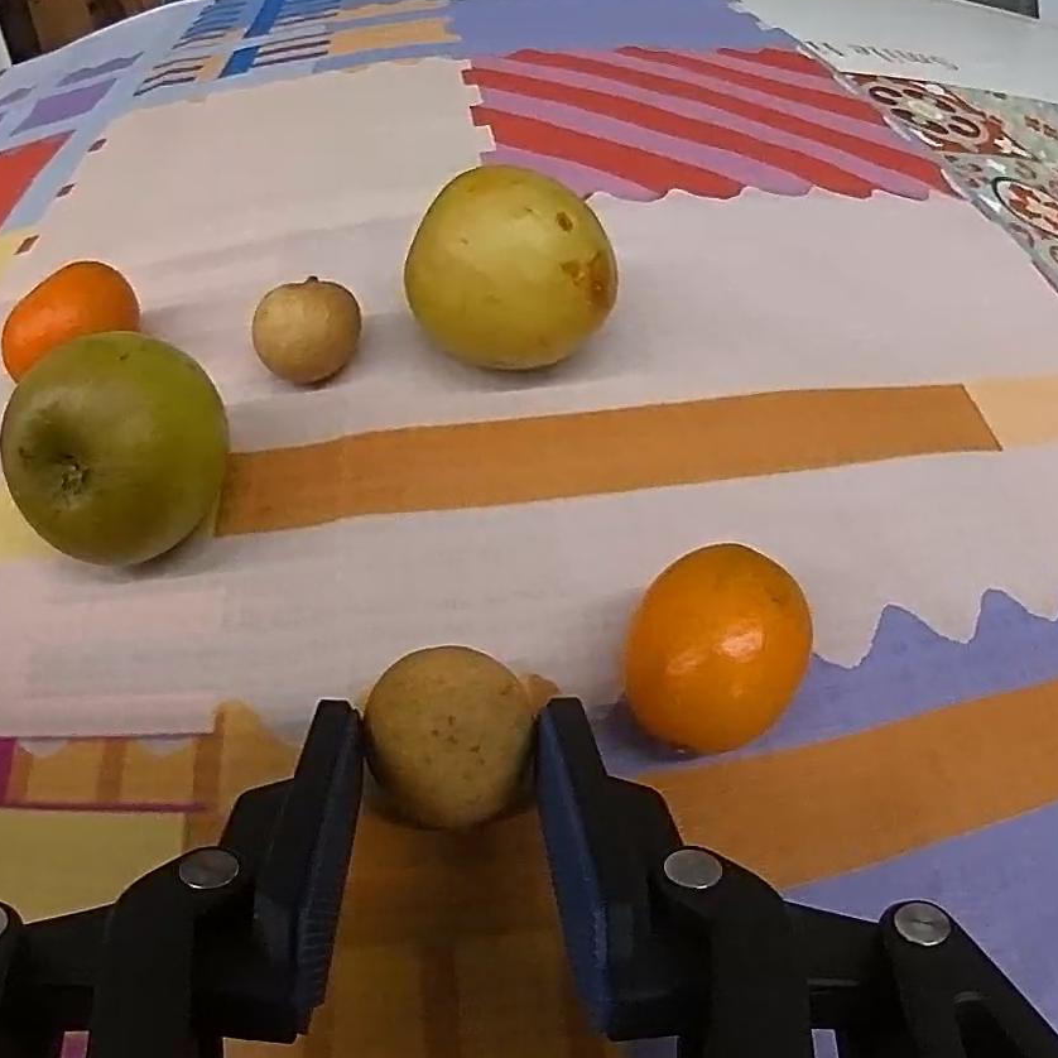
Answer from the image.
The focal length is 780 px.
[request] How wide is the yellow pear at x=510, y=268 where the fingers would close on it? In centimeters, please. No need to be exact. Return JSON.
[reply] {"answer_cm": 5}
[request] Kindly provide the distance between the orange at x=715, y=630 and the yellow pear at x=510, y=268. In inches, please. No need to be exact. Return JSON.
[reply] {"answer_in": 3}
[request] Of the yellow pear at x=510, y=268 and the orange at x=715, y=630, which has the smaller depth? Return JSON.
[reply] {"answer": "orange"}
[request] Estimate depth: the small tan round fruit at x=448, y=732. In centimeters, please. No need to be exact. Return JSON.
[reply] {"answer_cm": 11}
